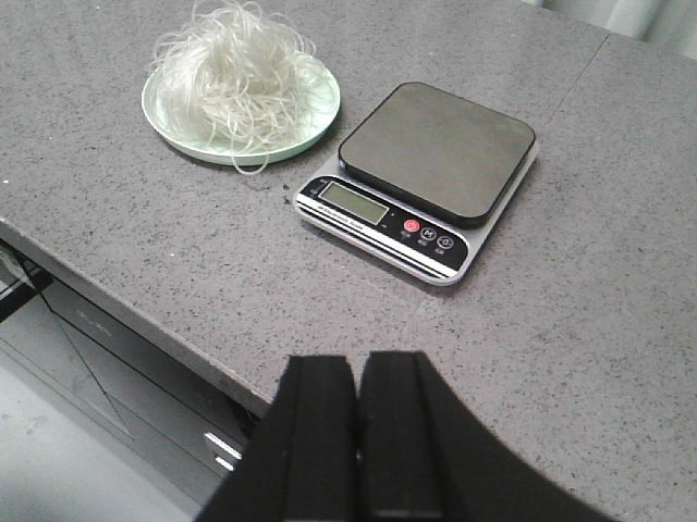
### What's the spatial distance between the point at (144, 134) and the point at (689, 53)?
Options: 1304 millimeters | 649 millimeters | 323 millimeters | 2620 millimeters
649 millimeters

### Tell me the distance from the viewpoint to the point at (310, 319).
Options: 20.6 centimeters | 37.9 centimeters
37.9 centimeters

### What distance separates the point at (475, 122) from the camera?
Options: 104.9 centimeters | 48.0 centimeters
48.0 centimeters

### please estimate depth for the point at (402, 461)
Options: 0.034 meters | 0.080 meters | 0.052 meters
0.080 meters

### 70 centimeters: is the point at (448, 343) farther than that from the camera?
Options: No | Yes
No

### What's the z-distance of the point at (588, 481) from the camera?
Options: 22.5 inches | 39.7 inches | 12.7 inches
12.7 inches

